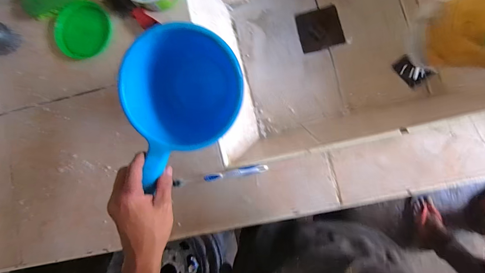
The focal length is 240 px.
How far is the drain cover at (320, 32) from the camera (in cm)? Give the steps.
Endpoints: (298, 35), (341, 23)
Real size ≈ 11.1 cm
Apparent size = sqrt((341 - 298)^2 + (35 - 23)^2) = 45 px
Depth = focal length * real size / apparent size = 240 * 11.1 / 45 = 59.2 cm
